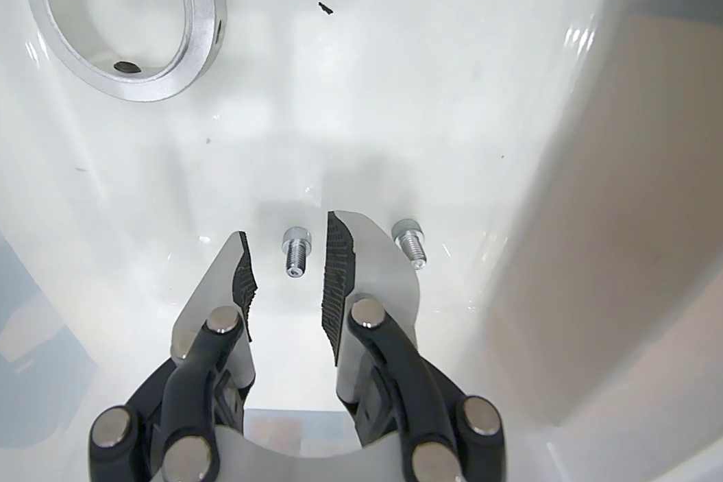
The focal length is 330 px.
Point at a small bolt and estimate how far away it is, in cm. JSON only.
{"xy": [293, 251], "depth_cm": 13.7}
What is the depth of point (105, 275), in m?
0.164
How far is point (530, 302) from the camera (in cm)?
13.5
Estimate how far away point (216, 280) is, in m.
0.102
